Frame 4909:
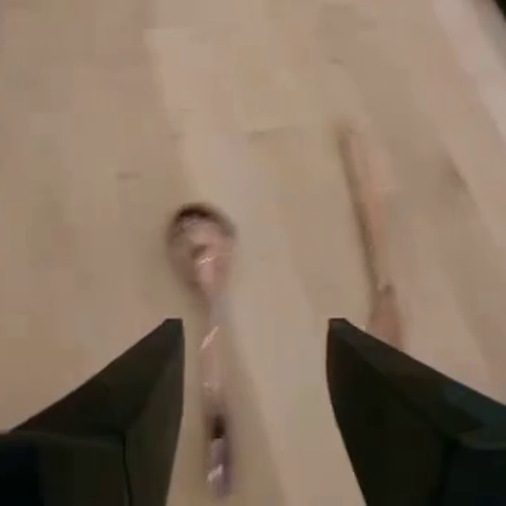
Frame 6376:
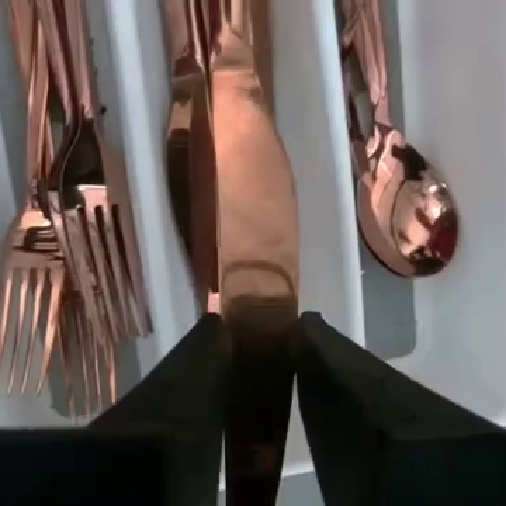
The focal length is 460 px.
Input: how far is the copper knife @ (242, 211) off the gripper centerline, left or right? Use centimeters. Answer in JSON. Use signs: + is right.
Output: {"right_cm": -0.4}
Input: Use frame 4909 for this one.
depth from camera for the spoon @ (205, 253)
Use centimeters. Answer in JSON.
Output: {"estimate_cm": 26.6}
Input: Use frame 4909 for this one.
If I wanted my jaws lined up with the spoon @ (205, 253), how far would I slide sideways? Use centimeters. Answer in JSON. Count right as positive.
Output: {"right_cm": -1.3}
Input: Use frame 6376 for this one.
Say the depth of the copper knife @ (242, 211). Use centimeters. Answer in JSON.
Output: {"estimate_cm": 9.2}
